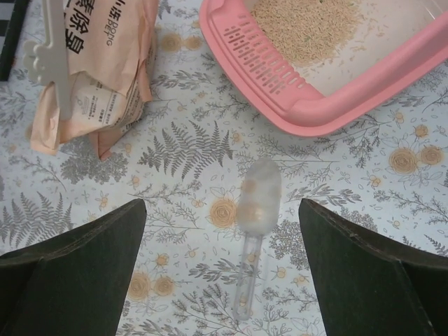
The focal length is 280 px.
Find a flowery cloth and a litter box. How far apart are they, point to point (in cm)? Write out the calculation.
Flowery cloth: pixel (379, 171), depth ~ 40.7 cm
Litter box: pixel (309, 101), depth ~ 33.2 cm
Offset in the image plane ~ 15.4 cm
Depth offset = 40.7 - 33.2 = 7.5 cm
Straight-line distance = sqrt(offset in the image plane**2 + depth offset**2) = sqrt(15.4**2 + 7.5**2) = 17.1 cm
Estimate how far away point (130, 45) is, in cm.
37.9
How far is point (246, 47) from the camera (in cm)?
37.0
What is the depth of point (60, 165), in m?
0.468
